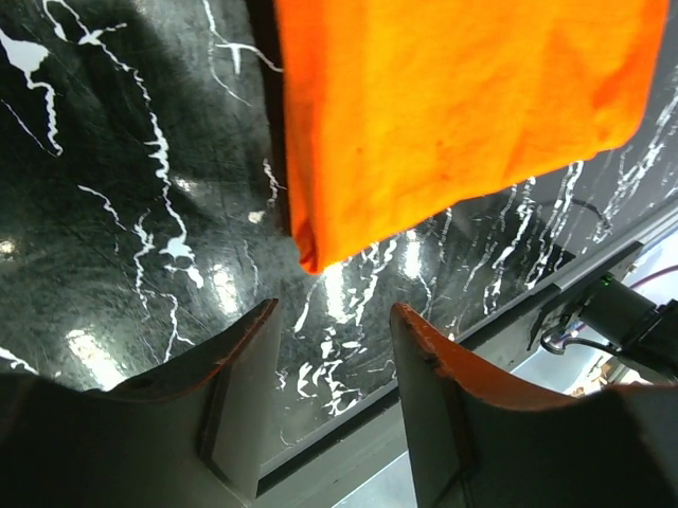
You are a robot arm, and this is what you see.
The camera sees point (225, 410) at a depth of 8.2 centimeters.
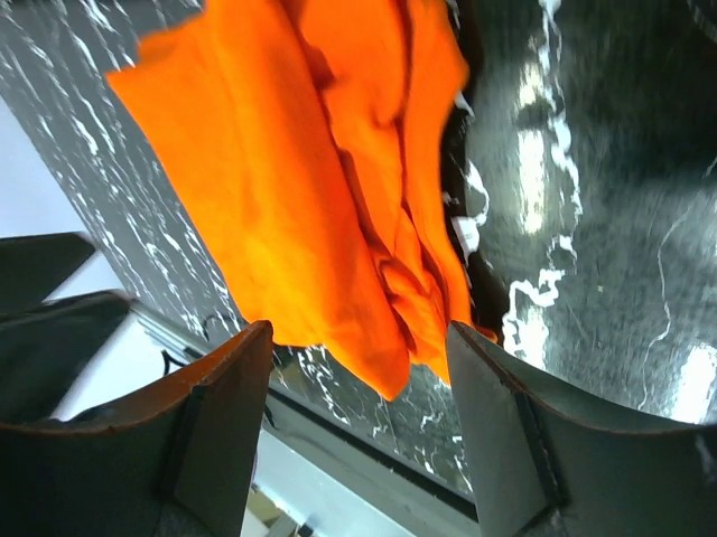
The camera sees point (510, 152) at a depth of 17.1 centimeters.
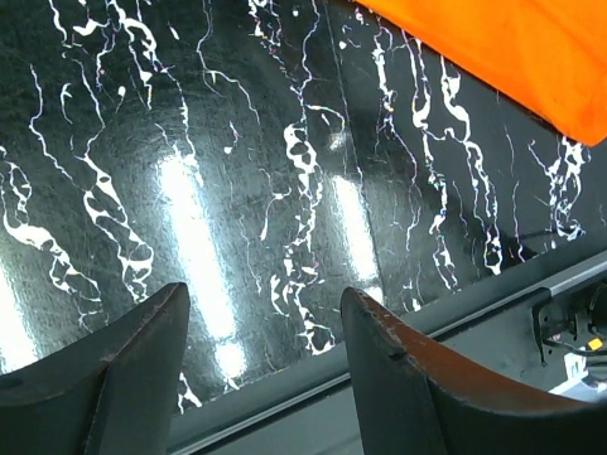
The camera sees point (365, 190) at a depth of 44.9 centimeters.
